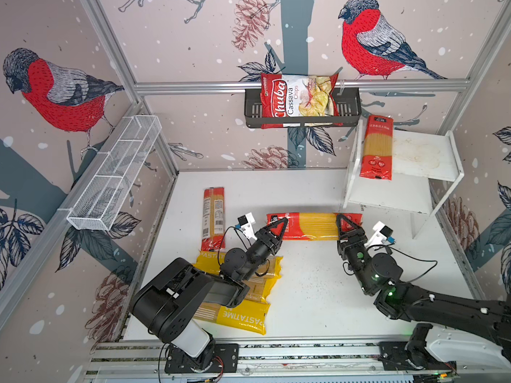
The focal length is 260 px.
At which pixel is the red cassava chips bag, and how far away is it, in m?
(282, 95), 0.886 m
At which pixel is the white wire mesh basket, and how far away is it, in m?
(98, 204), 0.718 m
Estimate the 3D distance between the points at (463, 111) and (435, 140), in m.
0.282
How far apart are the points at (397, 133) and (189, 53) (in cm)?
74.2
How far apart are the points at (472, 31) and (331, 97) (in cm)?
49.2
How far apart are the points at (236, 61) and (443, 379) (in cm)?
114.3
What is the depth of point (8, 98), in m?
0.577
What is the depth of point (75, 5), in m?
0.717
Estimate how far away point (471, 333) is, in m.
0.500
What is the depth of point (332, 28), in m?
0.846
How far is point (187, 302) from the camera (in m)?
0.462
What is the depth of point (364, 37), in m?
0.860
